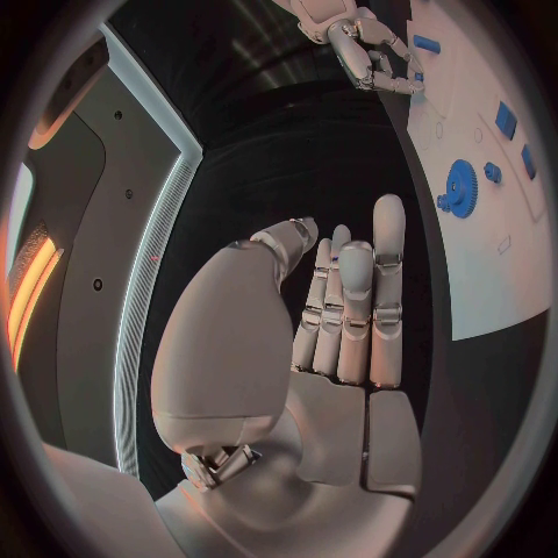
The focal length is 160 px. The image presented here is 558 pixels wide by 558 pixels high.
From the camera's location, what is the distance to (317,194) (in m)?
0.766

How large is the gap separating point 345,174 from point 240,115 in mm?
1205

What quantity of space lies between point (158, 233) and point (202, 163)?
776mm

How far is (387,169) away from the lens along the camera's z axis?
0.633 metres

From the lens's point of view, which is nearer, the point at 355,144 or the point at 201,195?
the point at 355,144

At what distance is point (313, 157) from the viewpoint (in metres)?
0.837

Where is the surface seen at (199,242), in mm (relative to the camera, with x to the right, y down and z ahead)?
(-594, -217, 1044)

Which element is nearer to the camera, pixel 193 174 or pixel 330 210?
pixel 330 210

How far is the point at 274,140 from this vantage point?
1.020 metres

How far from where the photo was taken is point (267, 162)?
97.9cm

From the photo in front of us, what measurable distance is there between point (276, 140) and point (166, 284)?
4.120 ft

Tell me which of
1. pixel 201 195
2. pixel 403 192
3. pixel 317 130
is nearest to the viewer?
pixel 403 192

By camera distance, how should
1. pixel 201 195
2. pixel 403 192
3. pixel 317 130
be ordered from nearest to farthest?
pixel 403 192 < pixel 317 130 < pixel 201 195

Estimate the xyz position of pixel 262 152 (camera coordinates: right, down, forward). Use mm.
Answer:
(-143, -765, 1038)

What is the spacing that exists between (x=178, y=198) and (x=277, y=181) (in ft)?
3.676

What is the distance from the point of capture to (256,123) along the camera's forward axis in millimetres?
1201

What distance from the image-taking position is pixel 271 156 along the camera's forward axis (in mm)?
984

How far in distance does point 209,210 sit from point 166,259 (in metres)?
0.559

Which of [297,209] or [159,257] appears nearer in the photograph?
[297,209]

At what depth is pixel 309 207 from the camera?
76.7 cm

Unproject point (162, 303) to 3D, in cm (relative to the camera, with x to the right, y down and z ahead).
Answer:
(-96.2, 15.7, 105.5)

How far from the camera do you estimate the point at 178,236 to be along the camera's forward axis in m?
1.195

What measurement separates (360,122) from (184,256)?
148.3 cm
